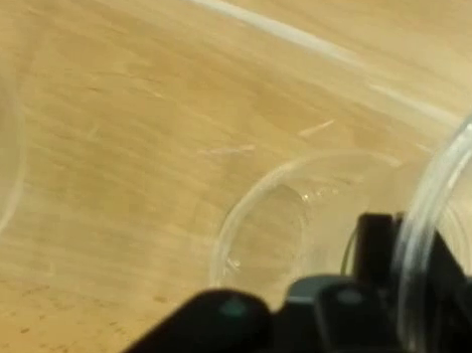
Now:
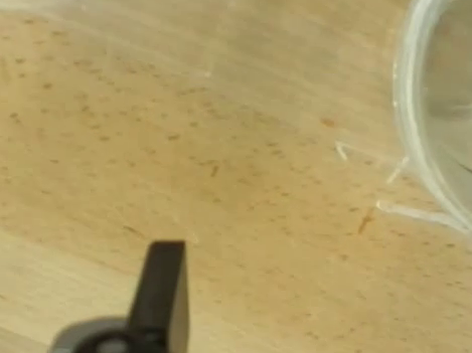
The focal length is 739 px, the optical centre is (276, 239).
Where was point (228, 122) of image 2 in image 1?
[72, 310]
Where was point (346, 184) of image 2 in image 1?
hidden
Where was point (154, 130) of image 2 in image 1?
[6, 327]
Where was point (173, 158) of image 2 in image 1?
[26, 348]
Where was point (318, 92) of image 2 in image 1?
[147, 275]
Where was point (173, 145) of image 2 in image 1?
[24, 337]
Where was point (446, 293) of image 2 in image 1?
out of view
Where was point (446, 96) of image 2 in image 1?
[253, 265]
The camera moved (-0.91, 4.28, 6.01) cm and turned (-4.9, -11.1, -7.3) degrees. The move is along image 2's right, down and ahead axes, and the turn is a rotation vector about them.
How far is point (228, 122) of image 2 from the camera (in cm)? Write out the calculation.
In image 1: (72, 310)
Lens distortion: small
Without the rotation = (72, 310) rotated by (4.9, 11.1, 7.3) degrees = (217, 229)
Parallax in y = 229 − 122 = 107 px
Pixels from centre = 229 − 239 = -10 px
Depth = (focal length × move down − pixels from centre × move ahead) ÷ parallax = (739 × 4.28 − (-10) × 6.01) ÷ 107 = (3162.92 − (-60.1)) ÷ 107 = 3223.02 ÷ 107 = 30.1 cm
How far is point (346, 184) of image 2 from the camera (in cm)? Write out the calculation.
In image 1: hidden, so can't triangulate
Depth by eye ≈ 30.8 cm
